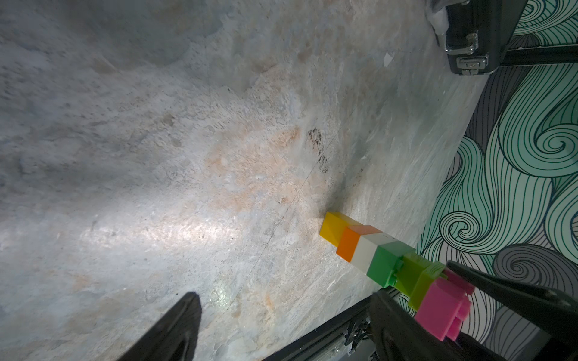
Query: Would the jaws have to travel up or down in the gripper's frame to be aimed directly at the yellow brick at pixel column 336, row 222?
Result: down
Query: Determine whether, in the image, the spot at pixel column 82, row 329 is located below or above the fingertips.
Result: below
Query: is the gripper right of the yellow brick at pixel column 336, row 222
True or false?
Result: false
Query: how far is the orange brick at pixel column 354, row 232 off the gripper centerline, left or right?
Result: 8 cm to the right
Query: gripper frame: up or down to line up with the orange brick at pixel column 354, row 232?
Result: down
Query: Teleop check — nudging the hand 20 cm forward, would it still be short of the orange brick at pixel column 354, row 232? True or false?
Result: false
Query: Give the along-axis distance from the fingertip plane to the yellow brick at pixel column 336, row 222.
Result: 14 cm
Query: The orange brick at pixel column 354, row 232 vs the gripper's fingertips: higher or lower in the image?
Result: higher
